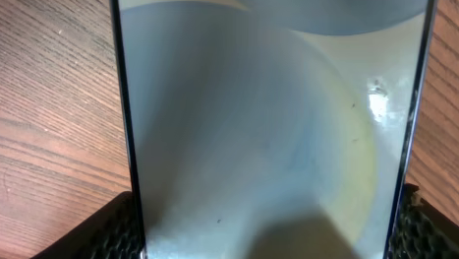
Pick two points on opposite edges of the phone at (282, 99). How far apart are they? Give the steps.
Physical size ≈ 7.0 cm
Edges: (122, 99), (419, 99)
Apparent size = 419 - 122 = 297 px
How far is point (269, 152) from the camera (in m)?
0.079
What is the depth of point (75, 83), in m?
0.196
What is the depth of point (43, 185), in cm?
25.2
